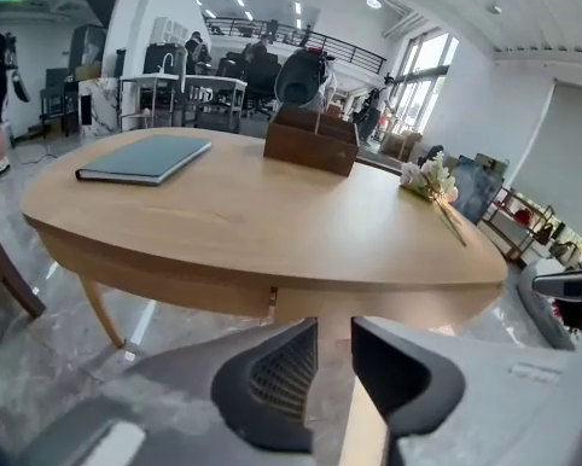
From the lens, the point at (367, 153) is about 244 cm away.
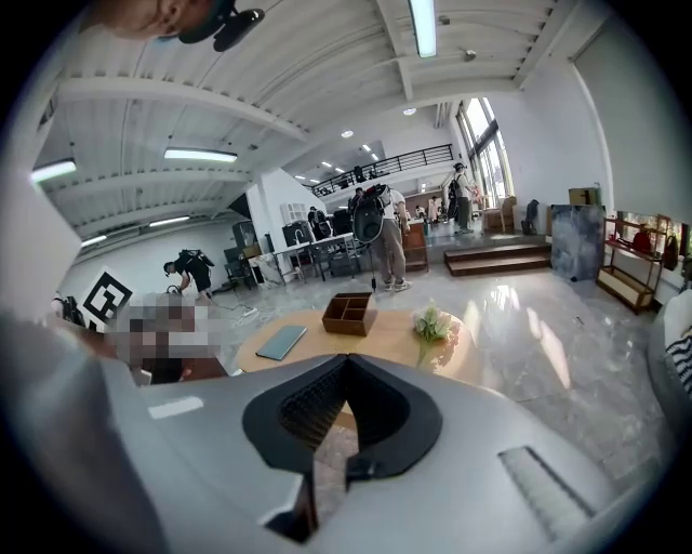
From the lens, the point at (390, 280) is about 195 cm away.
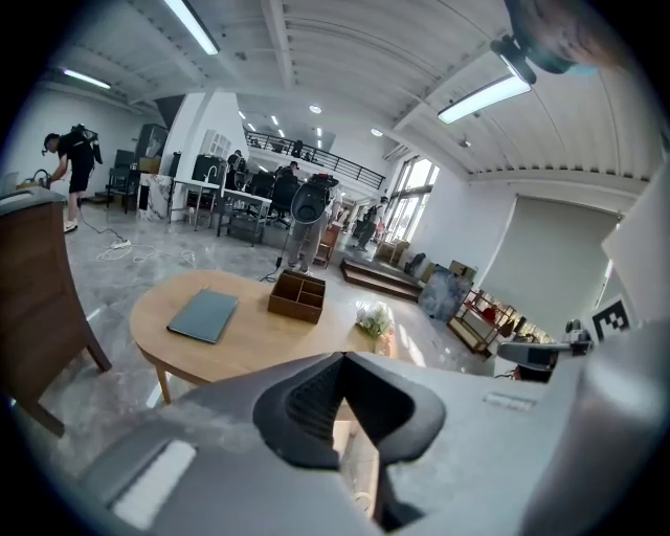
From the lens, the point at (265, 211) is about 231 cm away.
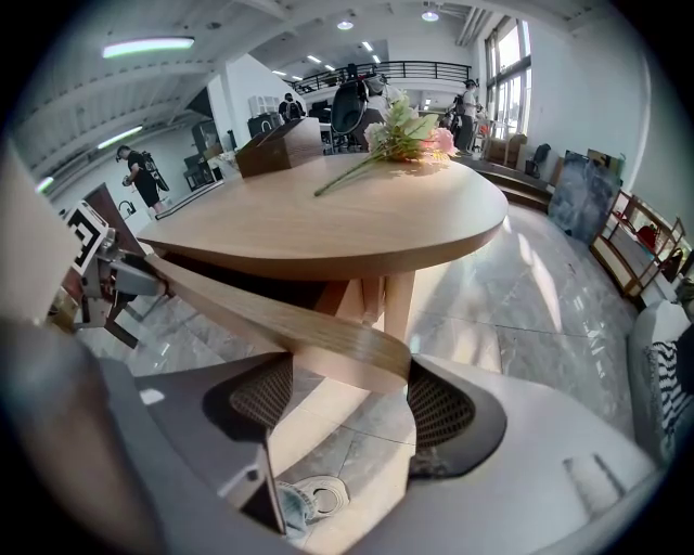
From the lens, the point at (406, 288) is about 15 cm away.
